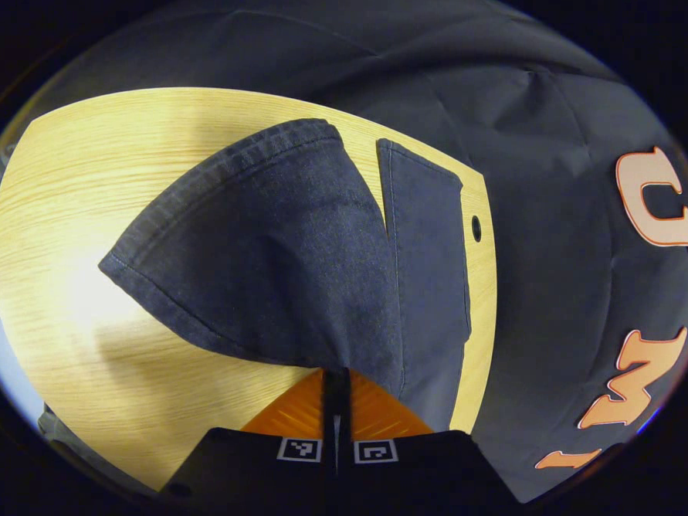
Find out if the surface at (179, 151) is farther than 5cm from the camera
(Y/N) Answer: Y
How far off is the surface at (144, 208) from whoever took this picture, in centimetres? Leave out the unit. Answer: 10.7
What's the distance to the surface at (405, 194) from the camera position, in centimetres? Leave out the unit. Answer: 27.3
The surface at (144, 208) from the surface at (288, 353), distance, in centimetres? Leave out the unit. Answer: 14.2
